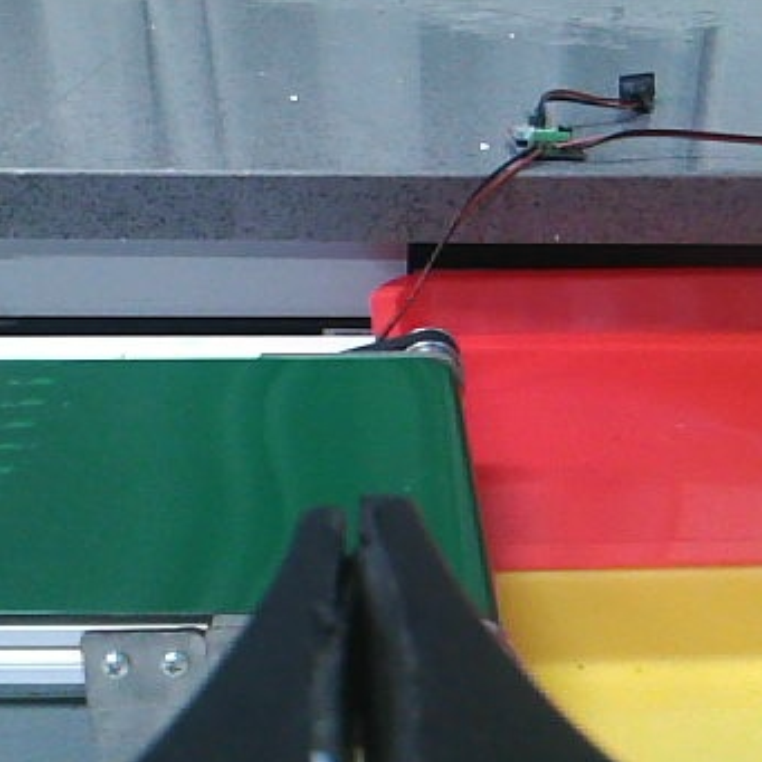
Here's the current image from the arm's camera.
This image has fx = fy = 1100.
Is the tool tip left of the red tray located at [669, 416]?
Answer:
Yes
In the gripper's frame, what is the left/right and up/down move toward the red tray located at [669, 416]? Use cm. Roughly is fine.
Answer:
You'd move 15 cm right and 17 cm down.
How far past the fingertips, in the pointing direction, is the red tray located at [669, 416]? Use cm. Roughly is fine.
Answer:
Roughly 37 cm ahead of the tips.
